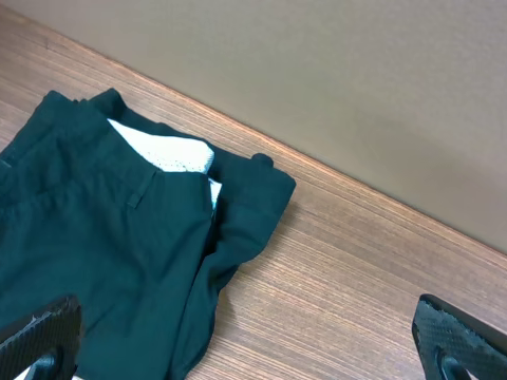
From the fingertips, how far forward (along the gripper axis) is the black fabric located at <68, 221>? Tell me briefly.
0.210 m or so.

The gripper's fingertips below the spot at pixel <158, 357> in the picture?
No.

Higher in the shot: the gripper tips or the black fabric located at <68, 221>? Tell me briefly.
In the shot, the black fabric located at <68, 221> appears higher than the gripper tips.

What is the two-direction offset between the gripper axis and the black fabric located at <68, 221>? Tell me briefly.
Shift 0.175 m left and 0.098 m down.

